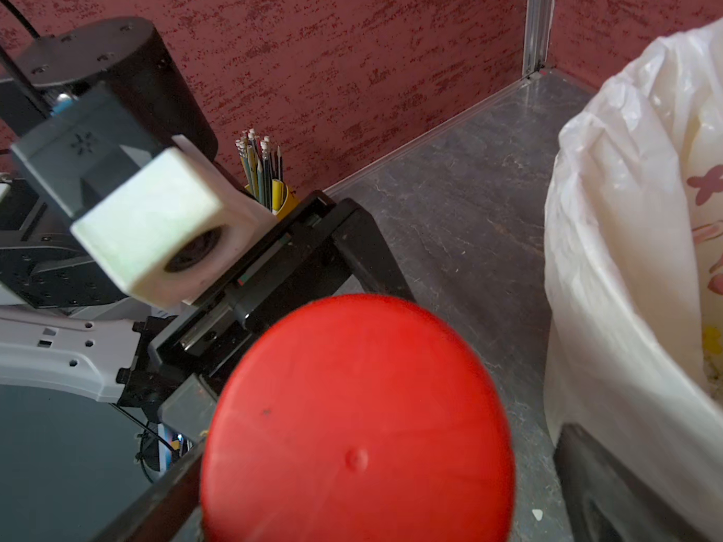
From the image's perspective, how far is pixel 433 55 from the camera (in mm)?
614

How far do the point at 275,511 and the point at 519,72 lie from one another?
85.9cm

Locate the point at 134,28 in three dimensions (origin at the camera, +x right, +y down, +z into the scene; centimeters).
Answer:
(-9.2, -9.3, 14.7)

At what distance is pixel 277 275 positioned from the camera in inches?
6.22

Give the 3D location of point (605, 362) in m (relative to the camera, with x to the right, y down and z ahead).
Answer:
(0.101, 0.035, 0.139)

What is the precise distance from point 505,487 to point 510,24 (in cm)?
78.7

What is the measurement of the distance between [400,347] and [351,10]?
0.586 metres

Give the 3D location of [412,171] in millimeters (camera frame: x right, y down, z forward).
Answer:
(93, -166, 611)

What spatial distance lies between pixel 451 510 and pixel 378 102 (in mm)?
659

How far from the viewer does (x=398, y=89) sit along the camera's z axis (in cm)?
63.1

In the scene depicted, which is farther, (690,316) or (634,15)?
(634,15)

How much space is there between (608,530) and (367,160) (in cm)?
69.0

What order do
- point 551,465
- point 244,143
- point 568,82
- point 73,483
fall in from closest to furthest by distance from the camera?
point 551,465 < point 244,143 < point 73,483 < point 568,82

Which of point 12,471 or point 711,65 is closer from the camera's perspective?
point 711,65

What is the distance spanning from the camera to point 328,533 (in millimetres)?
68

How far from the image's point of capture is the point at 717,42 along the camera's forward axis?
16.8 centimetres

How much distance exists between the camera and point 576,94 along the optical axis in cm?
59.2

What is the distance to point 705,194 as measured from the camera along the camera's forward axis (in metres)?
0.200

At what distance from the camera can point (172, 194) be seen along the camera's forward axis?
9.9 cm

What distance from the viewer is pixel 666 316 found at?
19.0cm

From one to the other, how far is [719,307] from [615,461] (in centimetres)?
29.7

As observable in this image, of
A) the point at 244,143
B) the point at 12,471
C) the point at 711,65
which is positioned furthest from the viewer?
the point at 12,471

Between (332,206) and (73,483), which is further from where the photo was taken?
(73,483)
